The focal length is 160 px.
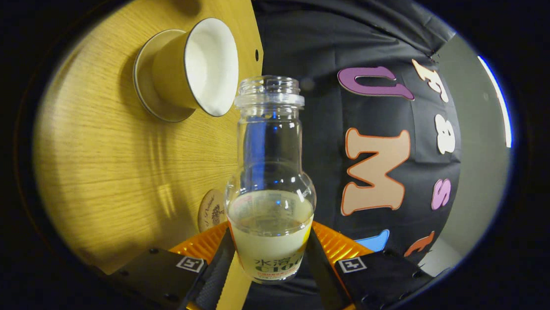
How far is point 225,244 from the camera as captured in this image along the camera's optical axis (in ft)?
0.310

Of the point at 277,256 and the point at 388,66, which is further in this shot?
the point at 388,66

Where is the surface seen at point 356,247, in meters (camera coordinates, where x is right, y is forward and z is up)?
(0.058, 0.083, -0.074)

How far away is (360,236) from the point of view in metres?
0.517

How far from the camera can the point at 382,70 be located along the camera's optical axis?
20.48 inches

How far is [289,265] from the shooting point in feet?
0.325

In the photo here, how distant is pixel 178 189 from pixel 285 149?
14.3cm

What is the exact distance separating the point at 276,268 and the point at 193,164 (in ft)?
0.556

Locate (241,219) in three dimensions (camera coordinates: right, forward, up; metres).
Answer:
(-0.021, 0.089, -0.045)

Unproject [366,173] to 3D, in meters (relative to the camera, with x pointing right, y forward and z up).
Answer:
(0.352, 0.536, -0.080)

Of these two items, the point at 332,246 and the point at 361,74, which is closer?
the point at 332,246

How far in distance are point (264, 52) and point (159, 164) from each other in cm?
75.2

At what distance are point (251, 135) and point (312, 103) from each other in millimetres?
560

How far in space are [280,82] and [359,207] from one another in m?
0.626

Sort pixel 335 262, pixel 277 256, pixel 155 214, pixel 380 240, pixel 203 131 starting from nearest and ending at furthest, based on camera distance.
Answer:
pixel 335 262, pixel 277 256, pixel 155 214, pixel 203 131, pixel 380 240

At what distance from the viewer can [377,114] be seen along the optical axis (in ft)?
1.779

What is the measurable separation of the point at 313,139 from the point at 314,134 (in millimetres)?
19

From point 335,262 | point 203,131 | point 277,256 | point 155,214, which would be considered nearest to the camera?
point 335,262

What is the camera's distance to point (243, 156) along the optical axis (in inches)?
3.71

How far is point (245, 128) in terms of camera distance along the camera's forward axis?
0.293 ft

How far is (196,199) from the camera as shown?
0.190 meters

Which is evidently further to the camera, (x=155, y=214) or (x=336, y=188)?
(x=336, y=188)

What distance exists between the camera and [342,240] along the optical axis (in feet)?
0.316
